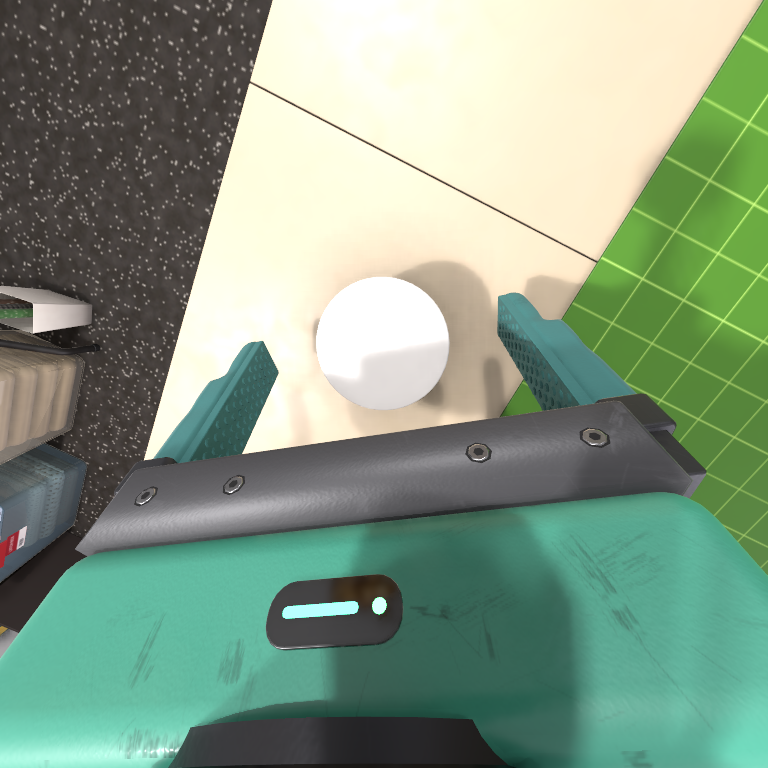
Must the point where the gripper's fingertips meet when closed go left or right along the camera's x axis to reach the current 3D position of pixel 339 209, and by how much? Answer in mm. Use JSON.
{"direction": "left", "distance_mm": 22}

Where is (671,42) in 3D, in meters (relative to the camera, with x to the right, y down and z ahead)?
(0.131, -0.156, 0.143)

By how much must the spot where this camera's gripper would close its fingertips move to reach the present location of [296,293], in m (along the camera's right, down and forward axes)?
(-0.050, -0.031, 0.034)

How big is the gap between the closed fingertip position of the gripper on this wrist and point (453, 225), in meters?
0.077

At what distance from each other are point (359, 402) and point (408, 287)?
2.21 inches

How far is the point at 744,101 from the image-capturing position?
0.474ft

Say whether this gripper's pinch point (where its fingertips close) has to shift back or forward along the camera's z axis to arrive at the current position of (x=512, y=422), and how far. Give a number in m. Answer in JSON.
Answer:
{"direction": "back", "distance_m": 0.088}

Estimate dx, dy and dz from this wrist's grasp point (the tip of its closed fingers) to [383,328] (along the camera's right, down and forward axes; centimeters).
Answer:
(0.2, -0.2, -1.4)

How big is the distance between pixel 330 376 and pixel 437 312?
0.183 ft

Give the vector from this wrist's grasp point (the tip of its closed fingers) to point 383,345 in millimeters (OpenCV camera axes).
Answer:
(2, 6, -12)

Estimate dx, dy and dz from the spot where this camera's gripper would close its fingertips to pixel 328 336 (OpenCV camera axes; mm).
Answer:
(-23, 1, -11)

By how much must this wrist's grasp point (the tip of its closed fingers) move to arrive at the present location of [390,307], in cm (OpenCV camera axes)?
(0.5, -1.0, -1.7)

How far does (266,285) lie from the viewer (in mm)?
185

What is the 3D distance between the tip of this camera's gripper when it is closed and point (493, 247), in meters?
0.083

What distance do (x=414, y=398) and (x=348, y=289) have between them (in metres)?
0.056

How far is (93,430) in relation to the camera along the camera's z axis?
1301 mm

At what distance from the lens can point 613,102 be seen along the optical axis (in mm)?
150

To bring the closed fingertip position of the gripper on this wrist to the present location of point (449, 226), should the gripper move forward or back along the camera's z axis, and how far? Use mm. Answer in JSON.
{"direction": "forward", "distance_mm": 18}

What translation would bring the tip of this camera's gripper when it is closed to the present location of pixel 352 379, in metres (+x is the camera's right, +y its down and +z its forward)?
(-0.012, 0.021, -0.007)

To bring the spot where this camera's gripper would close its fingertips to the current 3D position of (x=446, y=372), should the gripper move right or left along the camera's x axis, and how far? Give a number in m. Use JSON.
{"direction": "right", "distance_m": 0.040}
